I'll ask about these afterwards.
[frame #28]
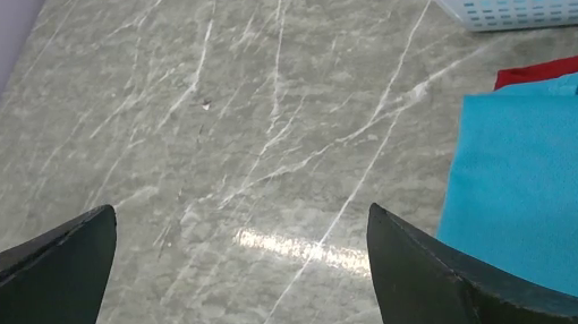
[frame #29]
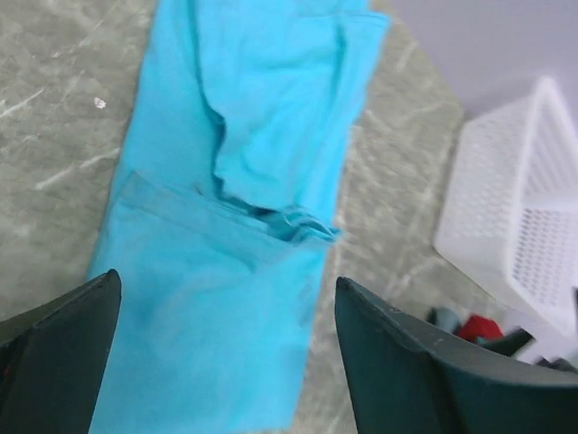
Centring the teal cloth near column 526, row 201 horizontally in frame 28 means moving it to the left.
